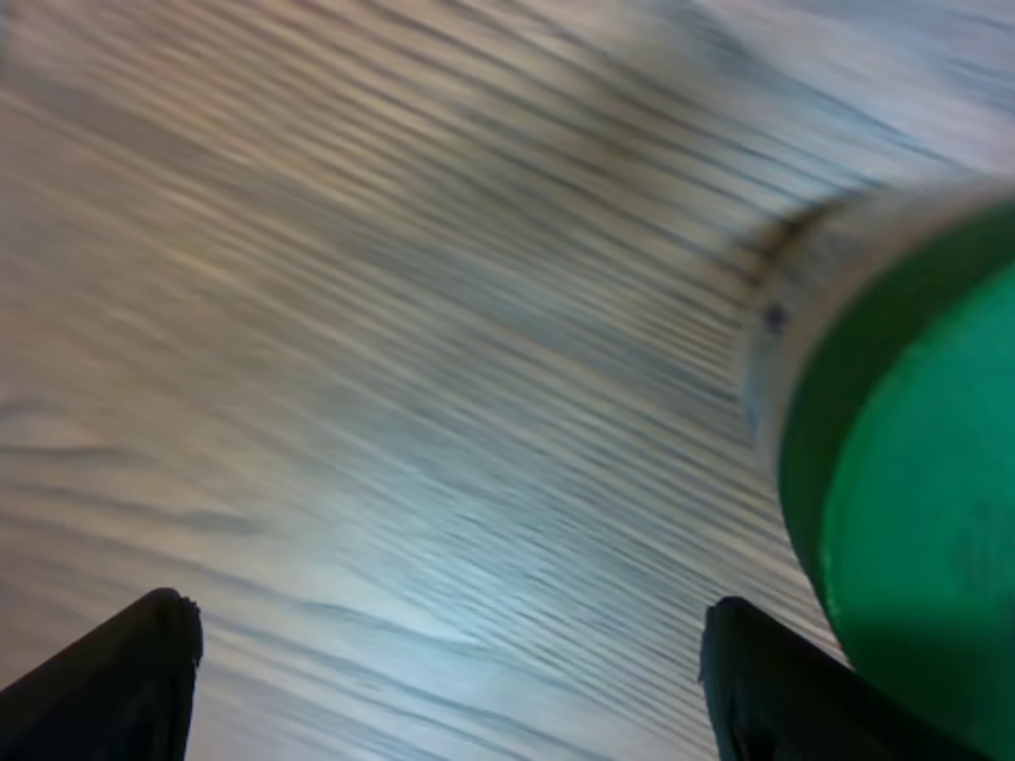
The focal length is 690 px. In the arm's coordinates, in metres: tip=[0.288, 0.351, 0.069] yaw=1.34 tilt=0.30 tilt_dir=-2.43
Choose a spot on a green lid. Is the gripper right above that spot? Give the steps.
Green lid: at (967, 440)
Spot straight below the gripper: (541, 446)
Gap right in the picture ≈ 0.049 m
Gap up in the picture ≈ 0.037 m
Picture right, in the arm's axes = (cos(yaw), sin(yaw)) = (cos(1.34), sin(1.34)) = (0.229, 0.973)
Picture up, in the arm's axes = (-sin(yaw), cos(yaw)) = (-0.973, 0.229)
Move = gap right * picture right + gap up * picture up = 0.049 * (0.229, 0.973) + 0.037 * (-0.973, 0.229) = (-0.025, 0.056) m
Target = tip + move = (0.288, 0.351) + (-0.025, 0.056) = (0.263, 0.407) m
Length of the move = sqrt((-0.025)^2 + 0.056^2) = 0.061 m
Lined up (within 0.02 m)? 0.061 >= 0.02, so no
